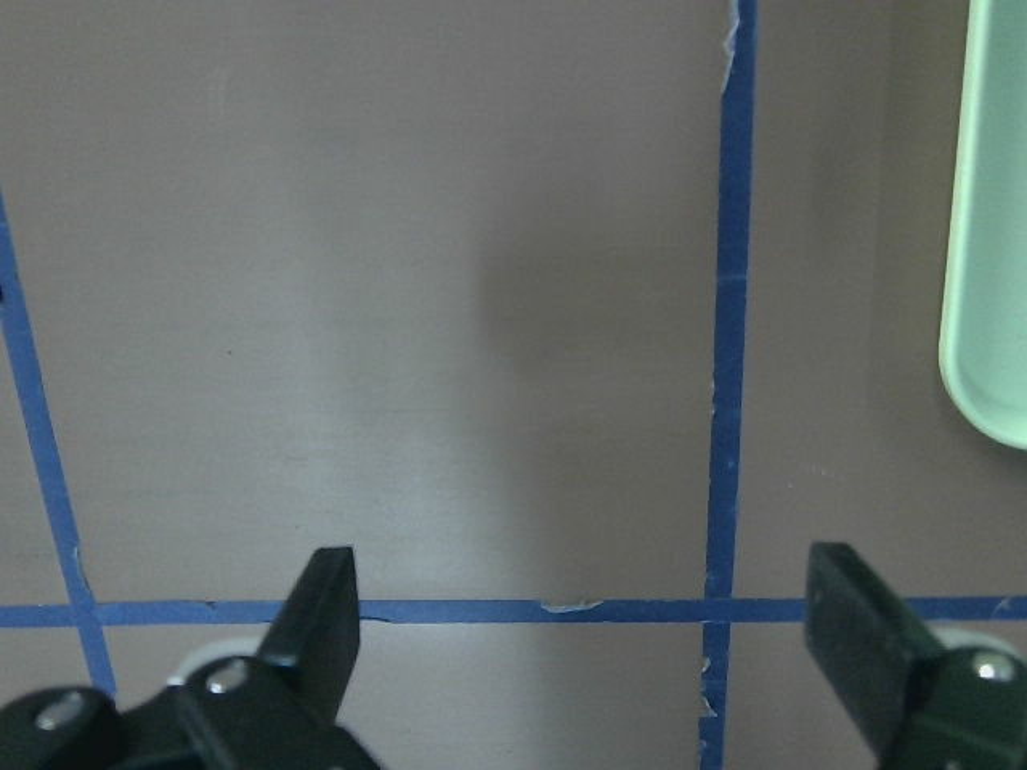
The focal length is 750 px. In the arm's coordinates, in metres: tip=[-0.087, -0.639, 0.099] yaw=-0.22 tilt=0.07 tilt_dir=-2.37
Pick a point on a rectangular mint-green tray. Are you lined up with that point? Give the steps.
Rectangular mint-green tray: pixel (982, 345)
Spot straight below the gripper: (577, 423)
Gap right in the picture ≈ 0.126 m
Gap up in the picture ≈ 0.026 m
Picture right, in the arm's axes = (cos(yaw), sin(yaw)) = (cos(-0.22), sin(-0.22)) = (0.976, -0.218)
Picture up, in the arm's axes = (-sin(yaw), cos(yaw)) = (0.218, 0.976)
Move = gap right * picture right + gap up * picture up = 0.126 * (0.976, -0.218) + 0.026 * (0.218, 0.976) = (0.129, -0.002) m
New position = tip + move = (-0.087, -0.639) + (0.129, -0.002) = (0.042, -0.641) m
Distance to move = sqrt(0.129^2 + (-0.002)^2) = 0.129 m
Lined up (within 0.02 m)? 0.129 >= 0.02, so no
